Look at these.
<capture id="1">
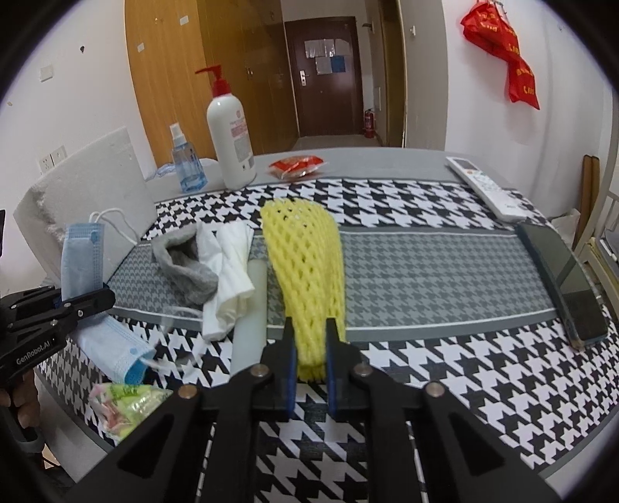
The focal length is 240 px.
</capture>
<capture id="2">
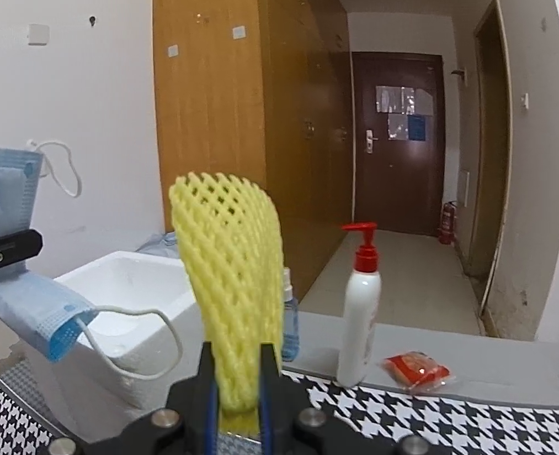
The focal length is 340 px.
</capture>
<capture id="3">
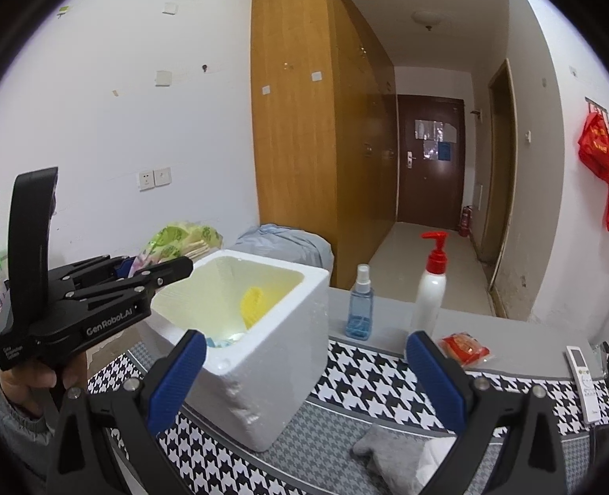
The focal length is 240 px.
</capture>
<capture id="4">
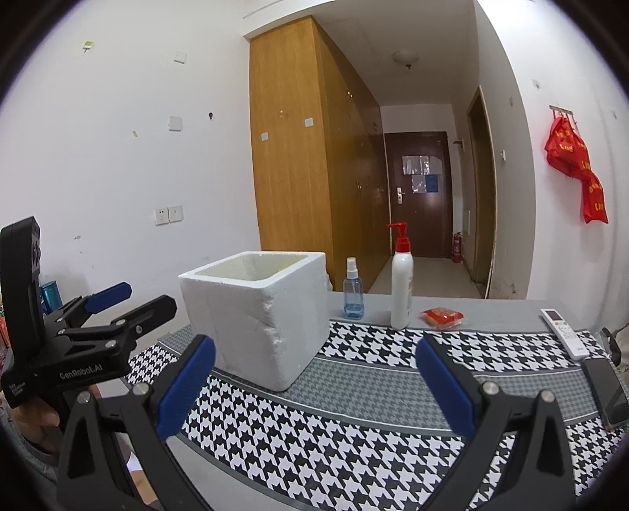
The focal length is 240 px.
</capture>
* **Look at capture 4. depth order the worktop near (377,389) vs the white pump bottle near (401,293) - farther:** The white pump bottle
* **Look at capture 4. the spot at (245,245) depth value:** 167 cm
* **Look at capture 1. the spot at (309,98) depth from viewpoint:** 297 cm
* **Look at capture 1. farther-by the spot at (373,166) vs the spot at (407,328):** 20 cm
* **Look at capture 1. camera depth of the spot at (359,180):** 31 cm
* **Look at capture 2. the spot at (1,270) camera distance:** 16 cm
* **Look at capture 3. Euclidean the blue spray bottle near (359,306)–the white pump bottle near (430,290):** 12 cm
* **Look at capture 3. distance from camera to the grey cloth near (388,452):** 16 cm
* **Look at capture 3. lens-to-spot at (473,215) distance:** 277 cm
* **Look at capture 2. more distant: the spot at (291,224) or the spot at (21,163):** The spot at (291,224)
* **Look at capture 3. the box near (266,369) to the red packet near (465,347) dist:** 31 cm
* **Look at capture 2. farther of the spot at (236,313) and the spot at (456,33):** The spot at (456,33)
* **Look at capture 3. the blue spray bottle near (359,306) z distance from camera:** 36 cm
